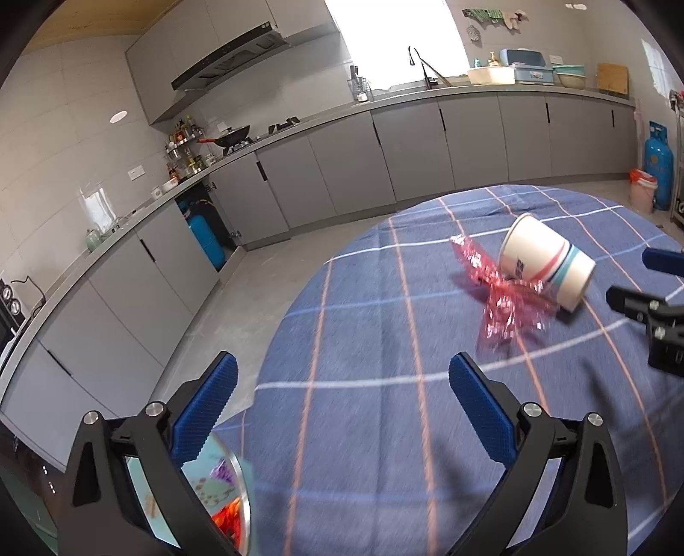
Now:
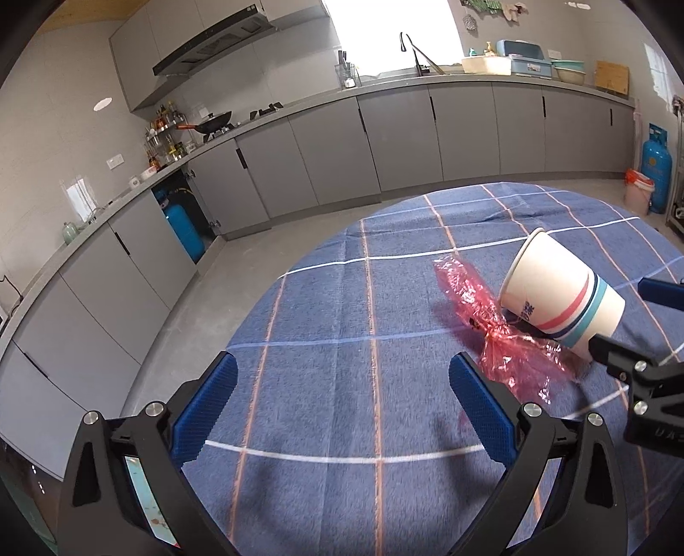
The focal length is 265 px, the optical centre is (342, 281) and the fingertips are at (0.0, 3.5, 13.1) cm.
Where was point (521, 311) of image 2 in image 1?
[515, 268]
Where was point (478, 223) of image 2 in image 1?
[483, 217]
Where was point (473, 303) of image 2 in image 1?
[480, 266]
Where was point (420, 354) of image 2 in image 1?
[443, 306]
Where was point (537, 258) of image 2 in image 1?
[524, 233]
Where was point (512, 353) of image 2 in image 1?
[510, 296]
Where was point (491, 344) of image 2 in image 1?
[495, 291]
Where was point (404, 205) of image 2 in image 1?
[422, 205]
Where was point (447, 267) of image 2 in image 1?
[460, 242]
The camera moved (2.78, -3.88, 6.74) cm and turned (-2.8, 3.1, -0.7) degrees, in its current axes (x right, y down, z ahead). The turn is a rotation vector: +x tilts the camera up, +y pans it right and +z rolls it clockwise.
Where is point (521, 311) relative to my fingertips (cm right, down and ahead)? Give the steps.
Match in image 1: (515, 268)
Lens distortion: too large to triangulate
Estimated depth ≈ 14.4 cm
Right of the camera ≈ 11.8 cm
Down from the camera ≈ 2.0 cm
From the fingertips = (right, down, depth) - fingertips = (11.8, 2.0, 14.4) - (0.0, 3.5, 13.1) = (11.8, -1.5, 1.3) cm
Between the fingers? no
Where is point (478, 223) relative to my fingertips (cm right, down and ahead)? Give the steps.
Match in image 1: (483, 217)
Lens distortion: too large to triangulate
Estimated depth ≈ 26.5 cm
Right of the camera ≈ 15.3 cm
Down from the camera ≈ -6.5 cm
From the fingertips = (right, down, depth) - fingertips = (15.3, -6.5, 26.5) - (0.0, 3.5, 13.1) = (15.3, -10.0, 13.4) cm
Between the fingers? no
